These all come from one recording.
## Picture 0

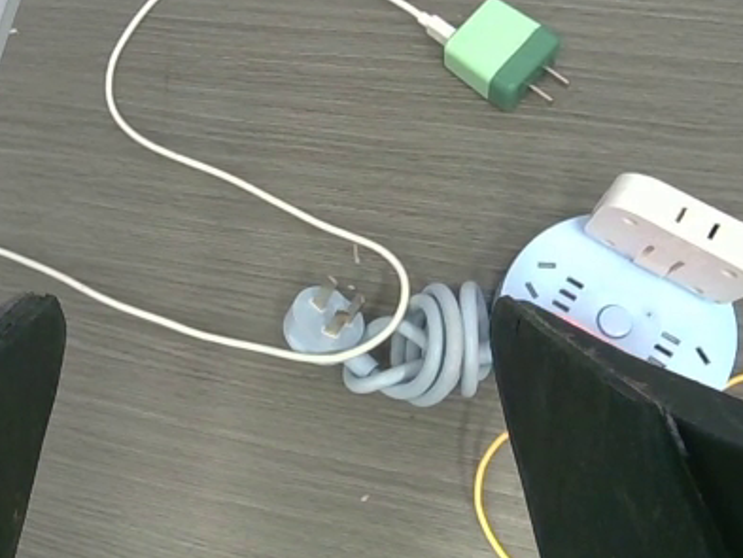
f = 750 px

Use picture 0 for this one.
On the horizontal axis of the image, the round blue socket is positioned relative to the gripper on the right.
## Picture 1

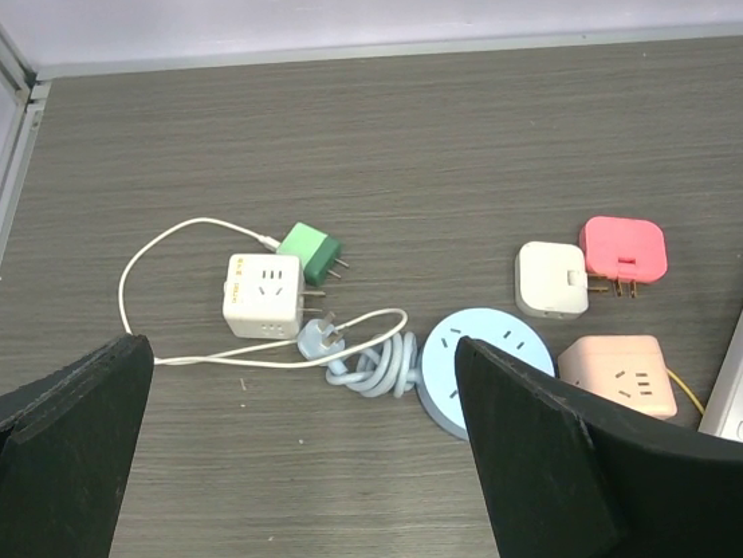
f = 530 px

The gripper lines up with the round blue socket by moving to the right.
